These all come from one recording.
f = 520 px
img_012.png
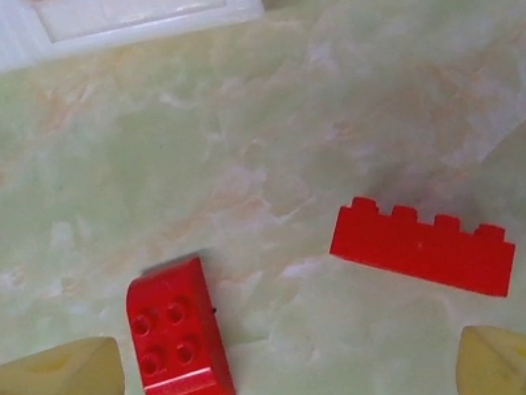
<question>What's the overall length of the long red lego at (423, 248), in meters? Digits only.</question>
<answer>0.064</answer>
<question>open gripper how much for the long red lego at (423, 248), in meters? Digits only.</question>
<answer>0.021</answer>
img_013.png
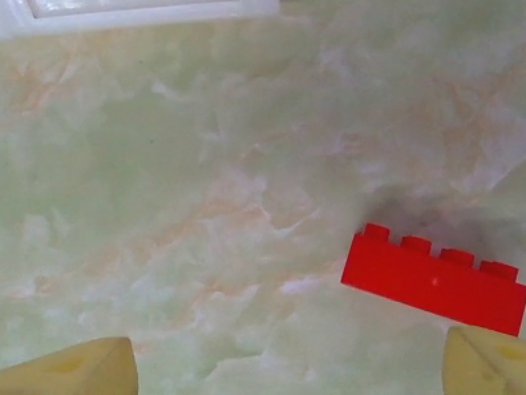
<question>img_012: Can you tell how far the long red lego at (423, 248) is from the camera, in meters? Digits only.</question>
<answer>0.188</answer>
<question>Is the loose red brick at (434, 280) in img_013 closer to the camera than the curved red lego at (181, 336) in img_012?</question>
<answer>Yes</answer>
